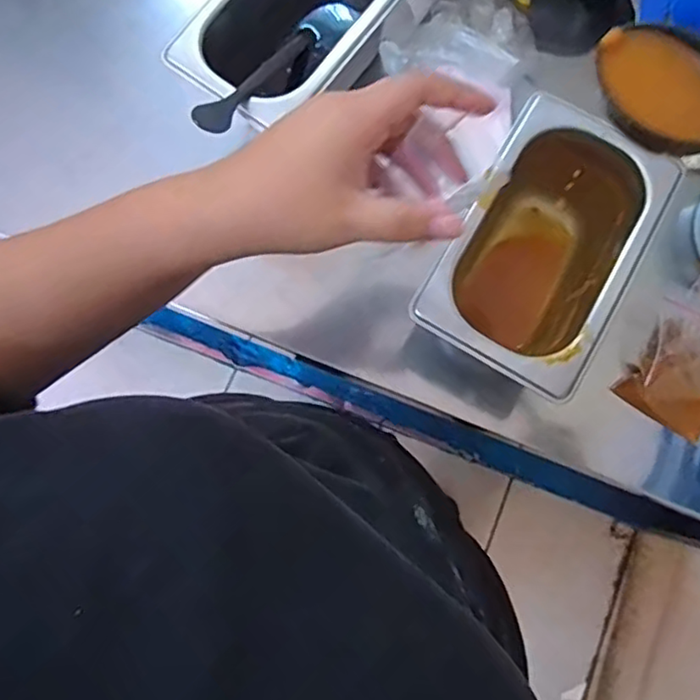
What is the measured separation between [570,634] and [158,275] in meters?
1.221

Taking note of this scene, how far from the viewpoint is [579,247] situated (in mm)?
468

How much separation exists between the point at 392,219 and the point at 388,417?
0.923 meters

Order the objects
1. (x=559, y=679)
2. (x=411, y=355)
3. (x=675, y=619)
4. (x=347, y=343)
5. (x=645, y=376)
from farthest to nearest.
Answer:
(x=559, y=679) > (x=675, y=619) > (x=347, y=343) > (x=411, y=355) > (x=645, y=376)

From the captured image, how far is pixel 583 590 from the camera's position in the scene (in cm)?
126.4

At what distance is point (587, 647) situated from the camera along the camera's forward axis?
4.017 feet

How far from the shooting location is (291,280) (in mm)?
780

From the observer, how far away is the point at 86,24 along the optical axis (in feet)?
1.963

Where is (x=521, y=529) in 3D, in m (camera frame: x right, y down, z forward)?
(0.323, 0.327, 1.229)

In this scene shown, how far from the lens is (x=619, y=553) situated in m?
1.227

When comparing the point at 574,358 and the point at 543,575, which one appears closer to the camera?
the point at 574,358

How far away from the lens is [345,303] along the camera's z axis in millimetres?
762

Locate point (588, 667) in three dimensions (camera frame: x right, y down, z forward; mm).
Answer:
(432, 562, 1211)

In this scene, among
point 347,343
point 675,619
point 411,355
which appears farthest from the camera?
point 675,619

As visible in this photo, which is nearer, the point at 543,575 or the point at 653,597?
the point at 653,597

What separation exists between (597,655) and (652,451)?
63.7cm

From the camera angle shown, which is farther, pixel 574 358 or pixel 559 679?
pixel 559 679

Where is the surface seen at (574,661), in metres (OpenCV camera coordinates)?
(0.414, 0.562, 1.233)

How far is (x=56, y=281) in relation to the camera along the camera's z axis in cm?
30.2

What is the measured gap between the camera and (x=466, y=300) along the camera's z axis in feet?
1.563

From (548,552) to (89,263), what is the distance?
1111mm

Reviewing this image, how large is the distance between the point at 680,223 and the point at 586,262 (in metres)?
0.119

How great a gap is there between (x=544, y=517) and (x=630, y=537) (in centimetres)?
16.7
